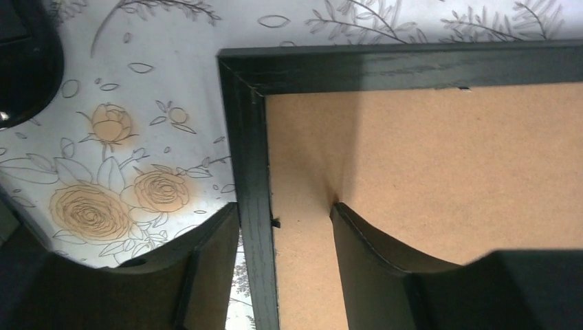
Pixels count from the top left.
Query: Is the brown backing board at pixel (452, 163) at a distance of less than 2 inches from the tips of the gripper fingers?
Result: No
